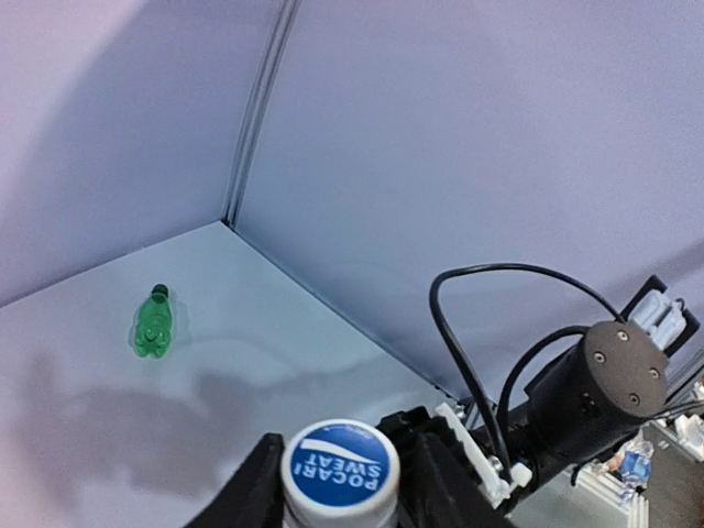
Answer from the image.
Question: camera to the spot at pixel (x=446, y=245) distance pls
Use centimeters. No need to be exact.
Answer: Seen from the camera, the spot at pixel (x=446, y=245) lies at a depth of 67 cm.

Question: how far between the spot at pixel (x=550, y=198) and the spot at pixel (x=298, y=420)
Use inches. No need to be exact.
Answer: In the real scene, the spot at pixel (x=550, y=198) and the spot at pixel (x=298, y=420) are separated by 21 in, point to point.

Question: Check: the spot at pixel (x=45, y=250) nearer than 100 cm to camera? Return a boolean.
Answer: True

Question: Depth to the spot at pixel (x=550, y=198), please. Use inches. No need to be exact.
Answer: The camera sees the spot at pixel (x=550, y=198) at a depth of 21 in.

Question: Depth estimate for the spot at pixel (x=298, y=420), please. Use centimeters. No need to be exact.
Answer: The camera sees the spot at pixel (x=298, y=420) at a depth of 55 cm.

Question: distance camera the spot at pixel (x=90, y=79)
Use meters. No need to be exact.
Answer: The distance from the camera to the spot at pixel (x=90, y=79) is 0.43 m.

